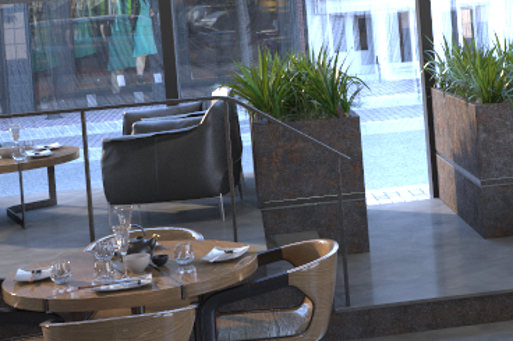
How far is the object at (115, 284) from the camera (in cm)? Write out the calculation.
Edges: (77, 287), (152, 277)
Physical size: about 31.0 cm
Size in pixels = sqrt((152 - 77)^2 + (287 - 277)^2) = 76 px
Focal length: about 1240 px
Distance = focal length * physical size / size in pixels = 1240 * 31.0 / 76 = 505.8 cm
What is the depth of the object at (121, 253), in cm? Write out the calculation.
Edges: (122, 222), (120, 276)
Physical size: about 22.9 cm
Size in pixels = sqrt((122 - 120)^2 + (276 - 222)^2) = 54 px
Distance = focal length * physical size / size in pixels = 1240 * 22.9 / 54 = 525.9 cm
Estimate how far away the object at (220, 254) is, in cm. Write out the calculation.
Edges: (197, 258), (245, 253)
Physical size: about 21.4 cm
Size in pixels = sqrt((245 - 197)^2 + (258 - 253)^2) = 48 px
Distance = focal length * physical size / size in pixels = 1240 * 21.4 / 48 = 552.8 cm
